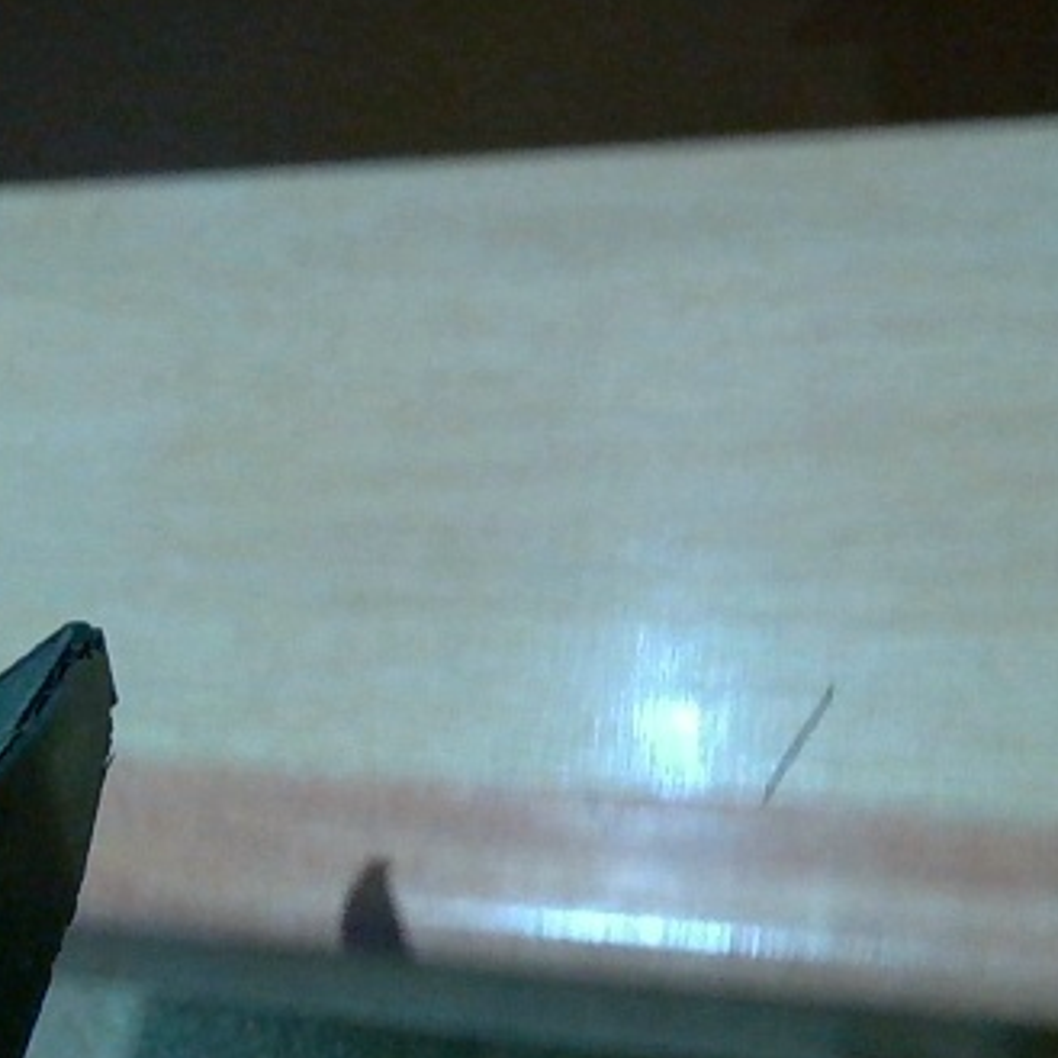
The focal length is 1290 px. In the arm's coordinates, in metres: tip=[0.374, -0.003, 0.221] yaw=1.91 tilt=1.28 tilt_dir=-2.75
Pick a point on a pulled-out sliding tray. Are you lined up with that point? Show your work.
Pulled-out sliding tray: pixel (458, 438)
Going straight down, the gripper lands at: (664, 889)
Error right in the image ≈ -0.026 m
Error up in the image ≈ 0.073 m
Image right, in the arm's axes = (cos(yaw), sin(yaw)) = (cos(1.91), sin(1.91)) = (-0.333, 0.943)
Image up, in the arm's axes = (-sin(yaw), cos(yaw)) = (-0.943, -0.333)
Move = error right × image right + error up × image up = -0.026 × (-0.333, 0.943) + 0.073 × (-0.943, -0.333) = (-0.060, -0.049) m
Goal = tip + move = (0.374, -0.003) + (-0.060, -0.049) = (0.314, -0.052) m
Distance to move = √((-0.060)² + (-0.049)²) = 0.077 m
Lined up (within 0.02 m)? 0.077 ≥ 0.02, so no
